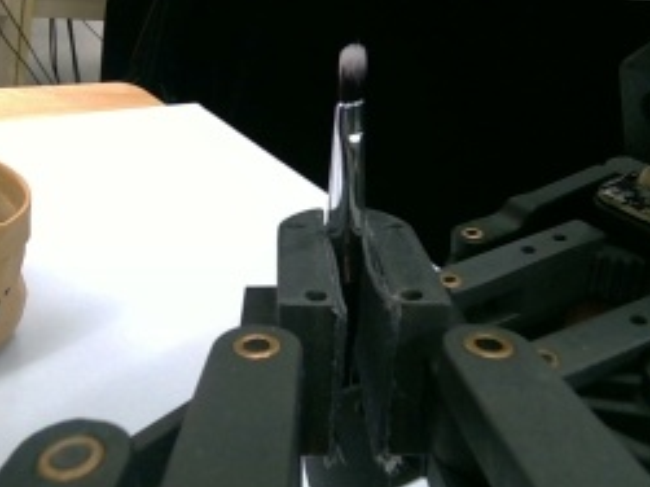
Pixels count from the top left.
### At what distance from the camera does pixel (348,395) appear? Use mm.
Approx. 90 mm.

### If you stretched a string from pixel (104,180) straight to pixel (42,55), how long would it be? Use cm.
Approx. 140.7 cm.

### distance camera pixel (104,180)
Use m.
Approx. 0.408 m.

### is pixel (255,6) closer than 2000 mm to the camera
Yep.

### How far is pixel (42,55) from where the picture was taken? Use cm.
Approx. 155.1 cm.

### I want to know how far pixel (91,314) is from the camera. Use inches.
Approx. 11.7 in.

